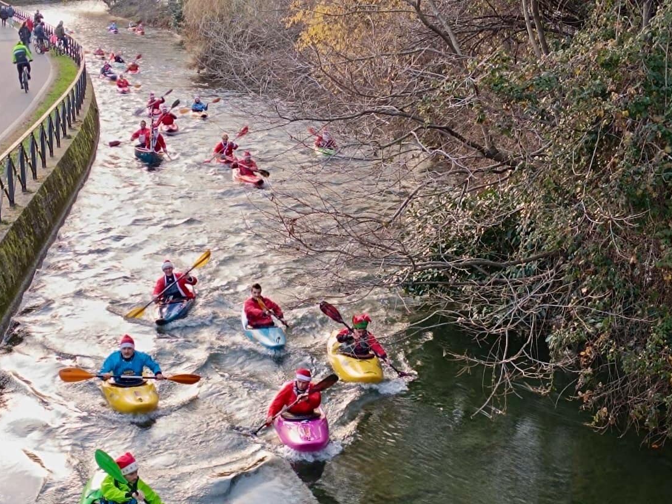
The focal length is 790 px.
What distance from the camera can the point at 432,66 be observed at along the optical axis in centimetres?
1579

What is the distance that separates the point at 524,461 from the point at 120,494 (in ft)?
19.2

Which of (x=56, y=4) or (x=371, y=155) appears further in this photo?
(x=56, y=4)

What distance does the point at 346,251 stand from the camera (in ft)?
41.7

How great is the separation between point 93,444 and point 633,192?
8.04 meters

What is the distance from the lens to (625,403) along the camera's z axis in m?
11.4

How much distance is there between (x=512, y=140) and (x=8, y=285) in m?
9.51

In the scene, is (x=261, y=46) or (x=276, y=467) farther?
(x=261, y=46)

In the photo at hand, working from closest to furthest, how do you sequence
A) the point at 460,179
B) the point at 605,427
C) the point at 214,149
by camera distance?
the point at 605,427
the point at 460,179
the point at 214,149

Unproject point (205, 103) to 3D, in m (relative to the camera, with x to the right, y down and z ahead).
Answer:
(-5.51, -6.29, 33.53)

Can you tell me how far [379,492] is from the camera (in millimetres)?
10723

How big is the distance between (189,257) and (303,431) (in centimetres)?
802

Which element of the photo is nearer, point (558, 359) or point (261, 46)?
point (558, 359)

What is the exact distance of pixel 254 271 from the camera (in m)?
17.8

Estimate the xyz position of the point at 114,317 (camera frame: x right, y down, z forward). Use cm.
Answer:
(-433, 127, 1546)

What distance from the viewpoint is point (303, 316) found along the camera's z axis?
1592 cm

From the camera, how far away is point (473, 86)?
39.5ft

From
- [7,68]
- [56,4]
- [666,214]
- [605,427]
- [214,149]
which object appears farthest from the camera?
[56,4]

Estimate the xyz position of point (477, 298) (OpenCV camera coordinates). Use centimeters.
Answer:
(228, 75, 1284)

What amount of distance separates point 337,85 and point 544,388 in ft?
20.6

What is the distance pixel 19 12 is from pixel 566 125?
55.0 meters

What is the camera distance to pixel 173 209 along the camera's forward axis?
21.6m

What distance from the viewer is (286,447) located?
1153 cm
